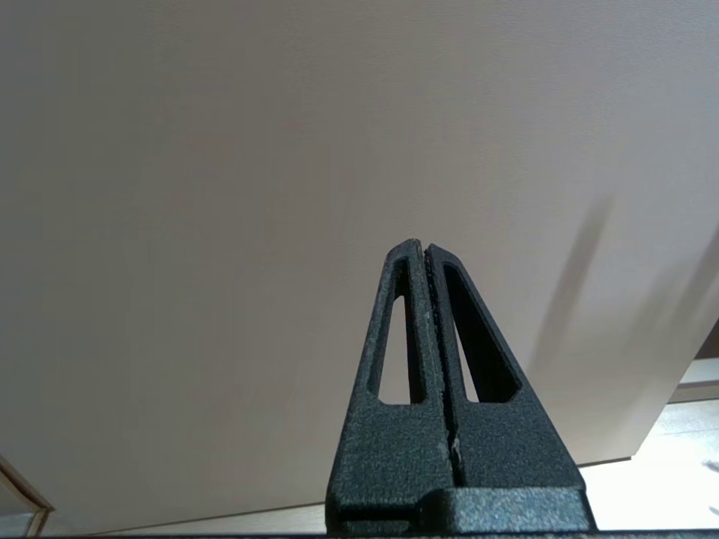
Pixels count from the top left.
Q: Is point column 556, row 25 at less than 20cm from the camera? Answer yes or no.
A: no
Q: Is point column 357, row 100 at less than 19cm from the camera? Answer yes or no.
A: no
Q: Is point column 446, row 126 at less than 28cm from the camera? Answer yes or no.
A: no
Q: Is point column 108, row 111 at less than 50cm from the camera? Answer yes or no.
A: yes
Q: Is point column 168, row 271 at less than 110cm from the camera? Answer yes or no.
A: yes
